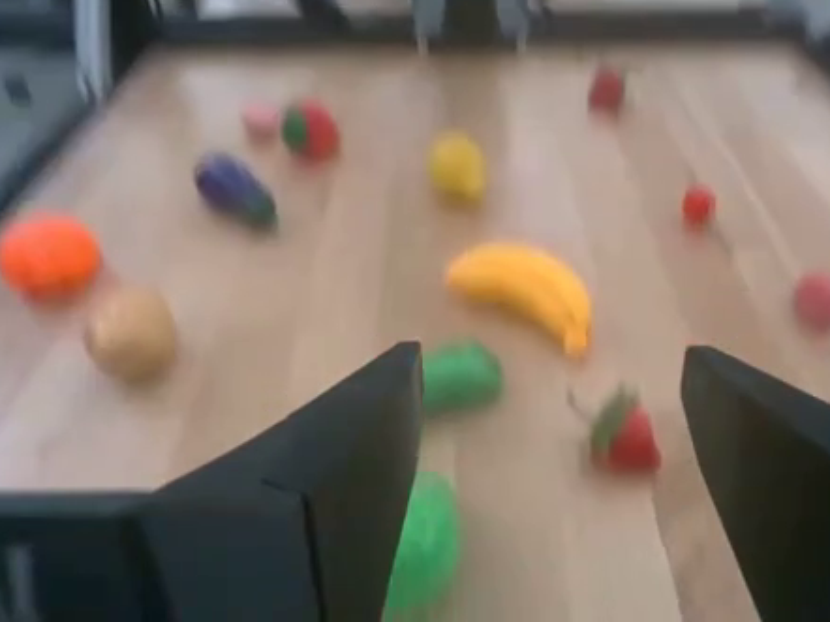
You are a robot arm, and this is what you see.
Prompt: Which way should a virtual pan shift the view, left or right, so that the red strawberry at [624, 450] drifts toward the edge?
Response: Left

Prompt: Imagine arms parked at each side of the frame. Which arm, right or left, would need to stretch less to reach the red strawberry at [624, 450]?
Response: Right

